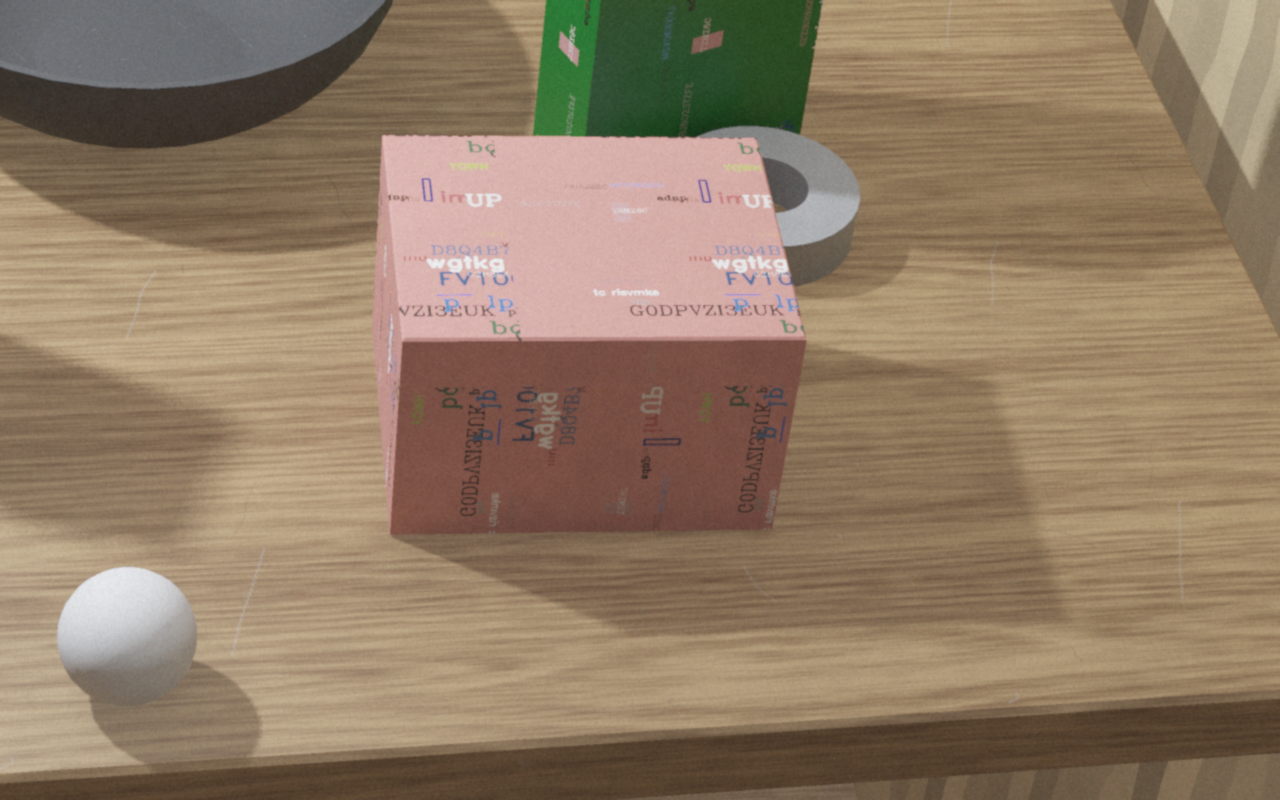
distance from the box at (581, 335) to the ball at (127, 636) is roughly 159 mm
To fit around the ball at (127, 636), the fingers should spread 39 mm.
